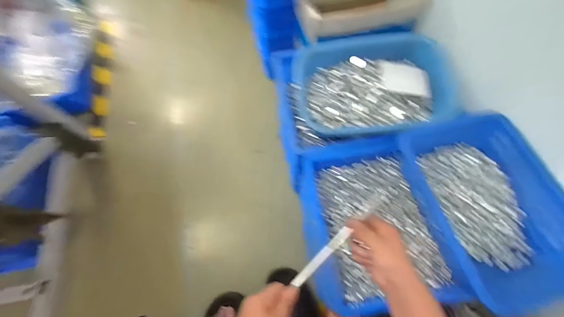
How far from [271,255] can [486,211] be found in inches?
25.23

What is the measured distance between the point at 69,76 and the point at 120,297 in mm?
814

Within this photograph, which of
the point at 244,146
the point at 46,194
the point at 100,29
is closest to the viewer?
the point at 46,194

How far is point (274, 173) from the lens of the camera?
950mm

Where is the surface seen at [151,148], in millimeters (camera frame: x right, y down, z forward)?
(-474, -35, 899)

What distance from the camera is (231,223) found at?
0.932 m

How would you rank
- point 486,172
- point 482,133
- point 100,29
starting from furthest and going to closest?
point 100,29 → point 482,133 → point 486,172

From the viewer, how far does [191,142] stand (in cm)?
92.6

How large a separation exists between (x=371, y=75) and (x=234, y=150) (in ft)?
1.849

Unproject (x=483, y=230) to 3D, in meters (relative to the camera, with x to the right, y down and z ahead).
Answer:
(0.383, 0.137, 0.471)

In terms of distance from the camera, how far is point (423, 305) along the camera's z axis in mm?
335

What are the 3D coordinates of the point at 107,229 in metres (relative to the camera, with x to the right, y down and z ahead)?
(-0.546, 0.221, 0.775)

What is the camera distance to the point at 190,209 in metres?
0.915

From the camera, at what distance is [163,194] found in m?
0.885

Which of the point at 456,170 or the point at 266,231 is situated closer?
the point at 456,170

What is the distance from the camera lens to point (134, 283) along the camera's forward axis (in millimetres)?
780

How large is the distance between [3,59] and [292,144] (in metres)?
1.253

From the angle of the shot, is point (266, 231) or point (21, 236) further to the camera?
point (266, 231)

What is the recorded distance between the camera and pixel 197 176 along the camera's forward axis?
932 mm

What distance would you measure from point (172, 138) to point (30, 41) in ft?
2.078

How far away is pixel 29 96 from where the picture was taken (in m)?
0.867

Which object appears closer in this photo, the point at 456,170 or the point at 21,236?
the point at 456,170

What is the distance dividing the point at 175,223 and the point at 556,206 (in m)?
0.975
